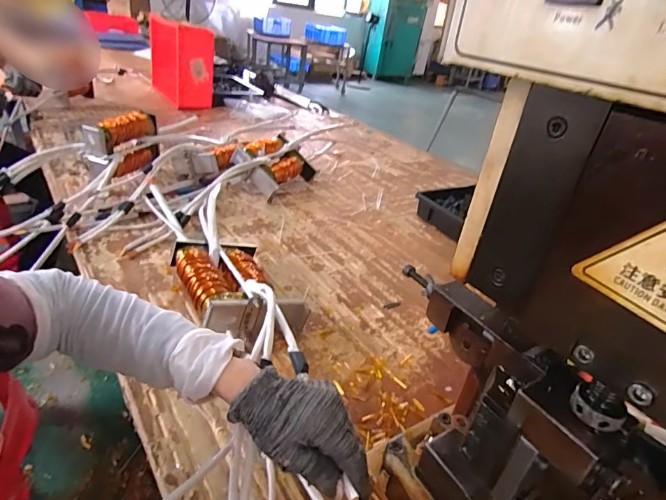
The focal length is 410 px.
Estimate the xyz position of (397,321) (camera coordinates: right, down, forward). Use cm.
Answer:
(11.0, 12.3, 71.0)

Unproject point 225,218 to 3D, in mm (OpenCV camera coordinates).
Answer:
(-241, -70, 927)

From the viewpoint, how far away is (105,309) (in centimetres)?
38.4

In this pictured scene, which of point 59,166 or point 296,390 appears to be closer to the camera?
point 296,390

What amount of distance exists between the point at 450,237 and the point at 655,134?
2.756 ft

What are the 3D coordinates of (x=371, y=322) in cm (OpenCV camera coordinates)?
(6.5, 12.3, 70.1)

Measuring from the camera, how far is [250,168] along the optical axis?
1.012 metres

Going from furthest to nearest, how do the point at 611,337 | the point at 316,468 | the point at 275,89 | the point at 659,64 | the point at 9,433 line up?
the point at 275,89 → the point at 9,433 → the point at 316,468 → the point at 611,337 → the point at 659,64

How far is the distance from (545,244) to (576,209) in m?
0.028

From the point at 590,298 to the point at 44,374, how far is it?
5.258ft

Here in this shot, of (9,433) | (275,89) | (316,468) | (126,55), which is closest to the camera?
(316,468)

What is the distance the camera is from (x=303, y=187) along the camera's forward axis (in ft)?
3.764

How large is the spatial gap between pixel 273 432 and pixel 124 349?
0.160 meters

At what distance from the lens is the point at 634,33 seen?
17.0cm

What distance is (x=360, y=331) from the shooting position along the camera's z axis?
0.680 m

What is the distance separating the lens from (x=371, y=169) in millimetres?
1340

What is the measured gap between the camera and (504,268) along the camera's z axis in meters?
0.279

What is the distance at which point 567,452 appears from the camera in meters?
0.252

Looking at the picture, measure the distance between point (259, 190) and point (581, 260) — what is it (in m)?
0.910

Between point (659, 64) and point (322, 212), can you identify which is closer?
point (659, 64)

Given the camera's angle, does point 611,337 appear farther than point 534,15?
Yes

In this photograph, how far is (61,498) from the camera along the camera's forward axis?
104.1 cm

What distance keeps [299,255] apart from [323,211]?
226 mm
